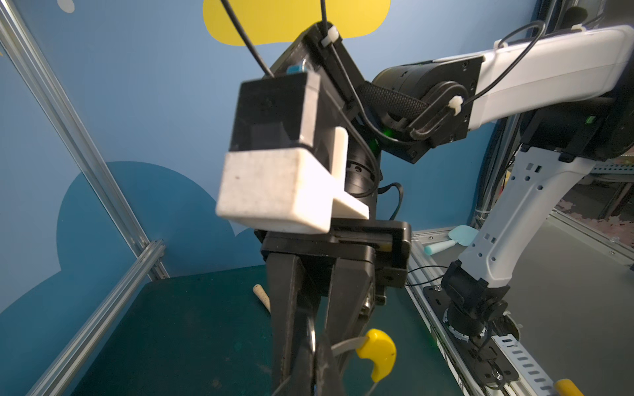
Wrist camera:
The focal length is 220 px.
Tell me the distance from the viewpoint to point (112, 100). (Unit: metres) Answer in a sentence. It's roughly 0.452 m from the lens.
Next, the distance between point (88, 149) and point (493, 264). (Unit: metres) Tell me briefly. 0.799 m
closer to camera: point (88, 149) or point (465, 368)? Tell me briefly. point (465, 368)
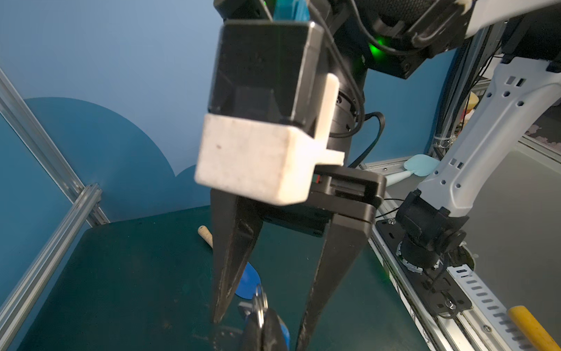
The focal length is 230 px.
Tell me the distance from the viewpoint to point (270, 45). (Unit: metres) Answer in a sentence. It's roughly 0.064 m from the lens.
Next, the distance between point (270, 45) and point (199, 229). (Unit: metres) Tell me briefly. 0.525 m
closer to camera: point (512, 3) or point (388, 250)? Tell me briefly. point (512, 3)
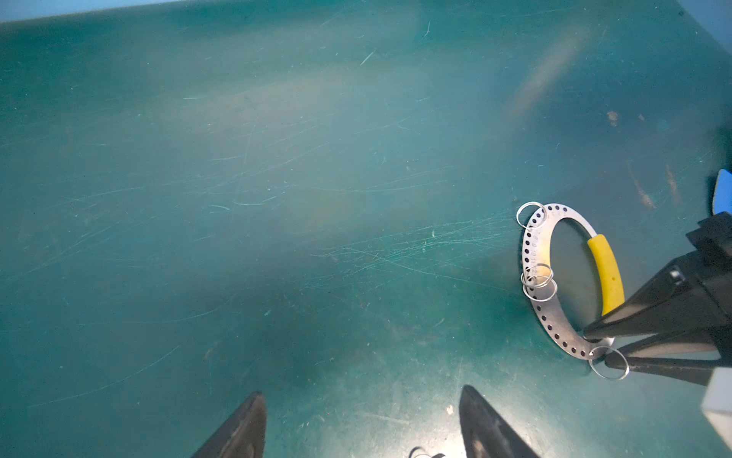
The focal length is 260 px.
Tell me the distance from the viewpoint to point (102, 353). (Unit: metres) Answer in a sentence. It's roughly 0.172 m from the lens.
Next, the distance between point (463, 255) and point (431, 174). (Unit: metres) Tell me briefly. 0.079 m
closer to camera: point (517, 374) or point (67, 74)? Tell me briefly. point (517, 374)
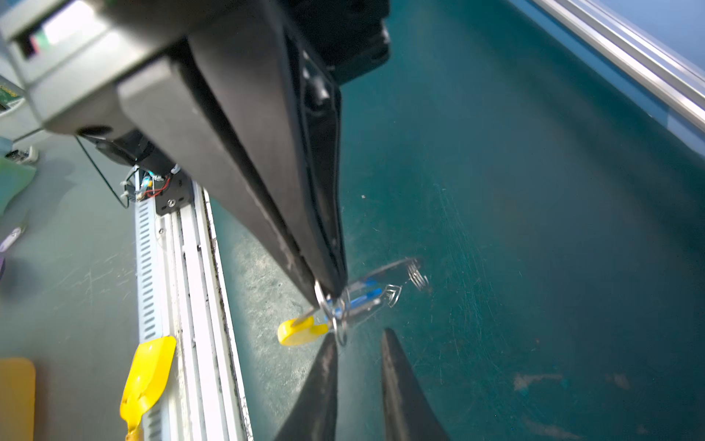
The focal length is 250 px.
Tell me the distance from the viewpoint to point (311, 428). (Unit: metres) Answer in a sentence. It's roughly 0.060 m from the lens.
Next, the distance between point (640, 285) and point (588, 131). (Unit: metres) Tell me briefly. 0.220 m
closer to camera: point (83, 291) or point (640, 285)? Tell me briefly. point (640, 285)
